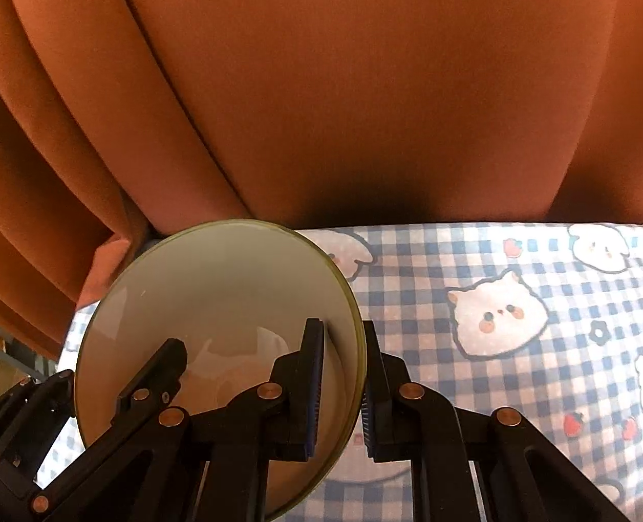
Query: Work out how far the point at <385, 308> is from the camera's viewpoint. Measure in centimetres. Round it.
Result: Around 28 centimetres.
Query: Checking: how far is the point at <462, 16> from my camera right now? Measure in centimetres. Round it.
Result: Around 14 centimetres.
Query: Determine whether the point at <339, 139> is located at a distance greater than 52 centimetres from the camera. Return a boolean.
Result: False
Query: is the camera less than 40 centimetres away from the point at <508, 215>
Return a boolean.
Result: True
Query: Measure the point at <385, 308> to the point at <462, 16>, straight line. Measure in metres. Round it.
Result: Around 0.24 metres.
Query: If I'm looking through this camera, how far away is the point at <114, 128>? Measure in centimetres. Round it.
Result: Around 20 centimetres.
